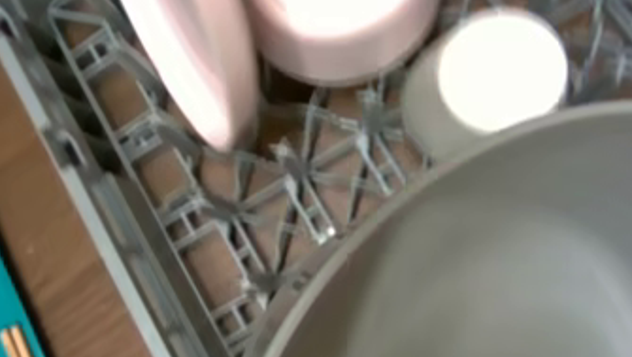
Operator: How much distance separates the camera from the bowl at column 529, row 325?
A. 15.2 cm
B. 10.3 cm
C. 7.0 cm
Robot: A. 15.2 cm
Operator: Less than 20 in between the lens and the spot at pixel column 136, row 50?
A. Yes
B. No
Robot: A. Yes
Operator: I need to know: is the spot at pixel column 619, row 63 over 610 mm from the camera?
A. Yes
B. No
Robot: B. No
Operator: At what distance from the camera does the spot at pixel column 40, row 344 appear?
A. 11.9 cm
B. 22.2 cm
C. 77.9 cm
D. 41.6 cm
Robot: D. 41.6 cm
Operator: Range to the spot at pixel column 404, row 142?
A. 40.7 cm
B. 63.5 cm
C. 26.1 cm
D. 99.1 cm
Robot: A. 40.7 cm
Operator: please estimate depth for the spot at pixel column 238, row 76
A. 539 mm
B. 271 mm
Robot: B. 271 mm
